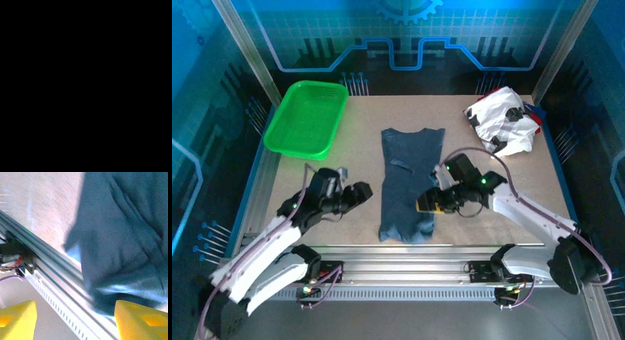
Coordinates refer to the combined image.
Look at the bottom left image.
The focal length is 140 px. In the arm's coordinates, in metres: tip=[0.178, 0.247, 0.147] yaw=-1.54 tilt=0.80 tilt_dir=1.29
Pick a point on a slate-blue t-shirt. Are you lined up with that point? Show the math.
Slate-blue t-shirt: pixel (130, 239)
Spot straight below the gripper: (142, 266)
Gap right in the picture ≈ -0.018 m
Gap up in the picture ≈ 0.031 m
Picture right, in the arm's axes = (cos(yaw), sin(yaw)) = (cos(-1.54), sin(-1.54)) = (0.031, -1.000)
Picture up, in the arm's axes = (-sin(yaw), cos(yaw)) = (1.000, 0.031)
Move = gap right × picture right + gap up × picture up = -0.018 × (0.031, -1.000) + 0.031 × (1.000, 0.031) = (0.030, 0.019) m
Goal = tip + move = (0.178, 0.247) + (0.030, 0.019) = (0.208, 0.266) m
Distance to move = √(0.030² + 0.019²) = 0.036 m
Lined up (within 0.02 m)? 0.036 ≥ 0.02, so no
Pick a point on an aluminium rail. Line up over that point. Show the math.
Aluminium rail: pixel (51, 264)
Spot straight below the gripper: (142, 266)
Gap right in the picture ≈ -0.221 m
Gap up in the picture ≈ -0.050 m
Picture right, in the arm's axes = (cos(yaw), sin(yaw)) = (cos(-1.54), sin(-1.54)) = (0.031, -1.000)
Picture up, in the arm's axes = (-sin(yaw), cos(yaw)) = (1.000, 0.031)
Move = gap right × picture right + gap up × picture up = -0.221 × (0.031, -1.000) + (-0.050) × (1.000, 0.031) = (-0.057, 0.219) m
Goal = tip + move = (0.178, 0.247) + (-0.057, 0.219) = (0.121, 0.466) m
Distance to move = √((-0.057)² + 0.219²) = 0.226 m
Lined up already (within 0.02 m)? 0.226 ≥ 0.02, so no
